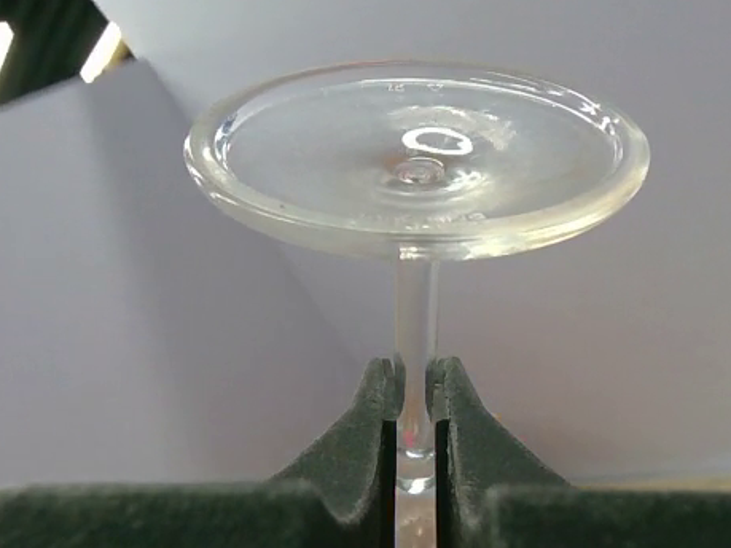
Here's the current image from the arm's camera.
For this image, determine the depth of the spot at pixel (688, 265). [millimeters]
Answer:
670 millimeters
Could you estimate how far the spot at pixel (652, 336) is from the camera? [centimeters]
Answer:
74.2 centimeters
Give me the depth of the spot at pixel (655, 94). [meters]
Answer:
0.605 meters
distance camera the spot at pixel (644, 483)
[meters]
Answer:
0.852 meters
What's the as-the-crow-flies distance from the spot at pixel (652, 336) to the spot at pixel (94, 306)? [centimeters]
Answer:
76.1 centimeters
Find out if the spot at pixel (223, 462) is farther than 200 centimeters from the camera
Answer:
nope
